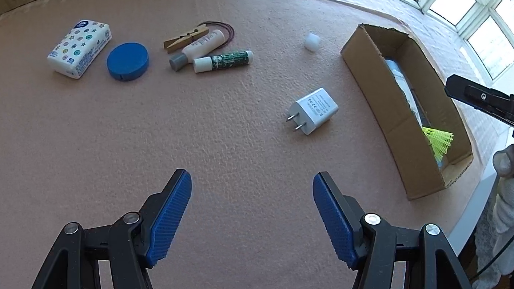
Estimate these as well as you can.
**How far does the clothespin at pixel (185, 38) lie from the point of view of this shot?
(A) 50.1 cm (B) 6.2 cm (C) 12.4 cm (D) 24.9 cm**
(D) 24.9 cm

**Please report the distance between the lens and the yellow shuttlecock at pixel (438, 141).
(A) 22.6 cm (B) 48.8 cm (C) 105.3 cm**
(A) 22.6 cm

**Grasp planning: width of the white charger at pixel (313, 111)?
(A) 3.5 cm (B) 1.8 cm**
(A) 3.5 cm

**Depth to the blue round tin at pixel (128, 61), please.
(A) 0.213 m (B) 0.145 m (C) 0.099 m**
(A) 0.213 m

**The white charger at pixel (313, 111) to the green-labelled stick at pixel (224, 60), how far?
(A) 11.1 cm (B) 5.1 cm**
(A) 11.1 cm

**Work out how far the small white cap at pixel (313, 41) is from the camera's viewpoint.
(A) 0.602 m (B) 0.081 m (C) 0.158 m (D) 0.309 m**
(D) 0.309 m

